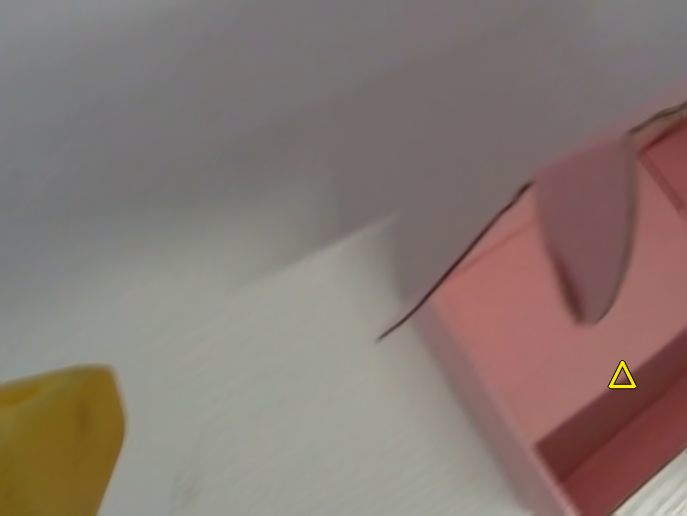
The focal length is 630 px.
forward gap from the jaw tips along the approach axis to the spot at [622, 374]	142 mm
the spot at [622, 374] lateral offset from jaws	Right 84 mm
